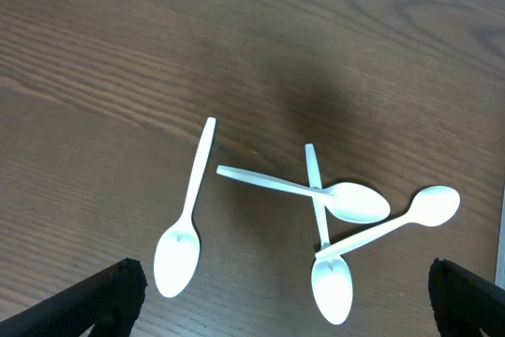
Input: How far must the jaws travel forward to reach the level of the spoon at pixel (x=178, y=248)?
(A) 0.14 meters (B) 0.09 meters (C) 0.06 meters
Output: (A) 0.14 meters
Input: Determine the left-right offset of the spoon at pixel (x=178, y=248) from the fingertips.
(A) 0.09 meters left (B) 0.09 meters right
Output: (A) 0.09 meters left
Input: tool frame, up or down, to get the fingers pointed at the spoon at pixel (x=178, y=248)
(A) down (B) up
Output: (A) down
